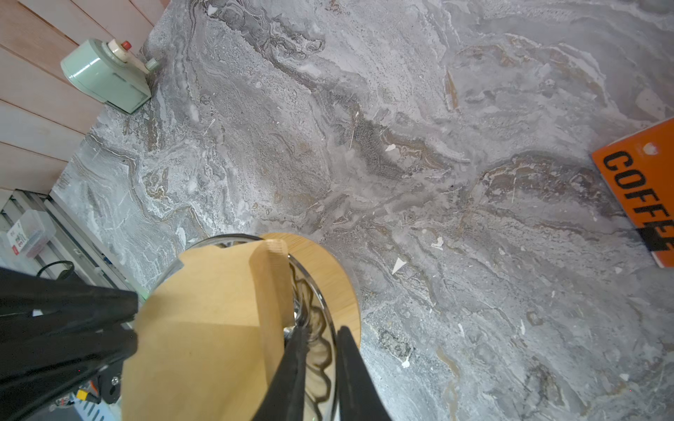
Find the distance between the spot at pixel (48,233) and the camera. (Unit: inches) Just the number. 15.5
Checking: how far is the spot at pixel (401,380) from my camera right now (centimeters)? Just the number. 24.5
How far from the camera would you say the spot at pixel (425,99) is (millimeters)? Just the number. 291
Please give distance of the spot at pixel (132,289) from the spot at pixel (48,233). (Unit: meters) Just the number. 0.201
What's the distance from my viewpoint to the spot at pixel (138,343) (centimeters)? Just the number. 10.8
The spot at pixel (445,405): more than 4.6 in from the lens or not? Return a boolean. true
